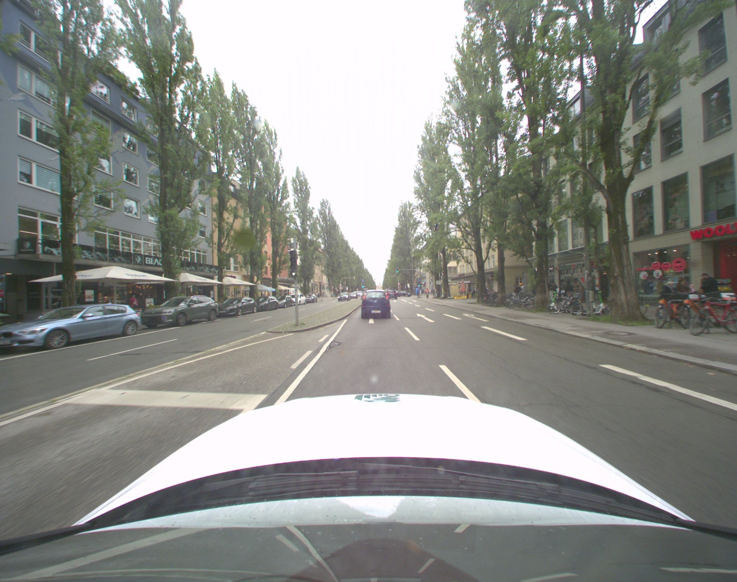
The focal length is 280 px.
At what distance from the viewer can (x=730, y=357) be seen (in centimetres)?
568

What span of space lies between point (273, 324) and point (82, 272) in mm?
13690

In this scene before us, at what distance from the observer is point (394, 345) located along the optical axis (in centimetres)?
776

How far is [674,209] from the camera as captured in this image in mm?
16630

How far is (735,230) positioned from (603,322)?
869 centimetres

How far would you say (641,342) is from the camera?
24.1 feet

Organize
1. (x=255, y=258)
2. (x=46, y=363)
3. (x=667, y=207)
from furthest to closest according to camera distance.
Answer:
(x=255, y=258) > (x=667, y=207) > (x=46, y=363)

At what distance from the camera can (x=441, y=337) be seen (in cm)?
894

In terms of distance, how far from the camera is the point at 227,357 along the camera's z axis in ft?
21.3

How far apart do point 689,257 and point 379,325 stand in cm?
1720

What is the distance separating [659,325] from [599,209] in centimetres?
503

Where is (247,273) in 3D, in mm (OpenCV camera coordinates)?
(-19825, -2478, 43245)

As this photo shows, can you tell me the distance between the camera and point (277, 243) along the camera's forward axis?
1701 inches

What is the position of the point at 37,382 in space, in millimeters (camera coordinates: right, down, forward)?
(-6584, 1794, 5398)

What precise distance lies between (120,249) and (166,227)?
595 centimetres

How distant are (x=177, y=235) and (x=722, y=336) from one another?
2836 cm

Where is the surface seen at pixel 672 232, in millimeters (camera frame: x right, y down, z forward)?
(16967, -3190, 15636)

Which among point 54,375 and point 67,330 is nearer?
point 54,375

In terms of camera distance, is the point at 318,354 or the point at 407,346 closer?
the point at 318,354

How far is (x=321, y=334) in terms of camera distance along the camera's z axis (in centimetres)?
993

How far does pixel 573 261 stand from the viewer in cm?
2384

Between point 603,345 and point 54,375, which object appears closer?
point 54,375

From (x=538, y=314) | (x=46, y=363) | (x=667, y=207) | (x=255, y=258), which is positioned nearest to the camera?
(x=46, y=363)
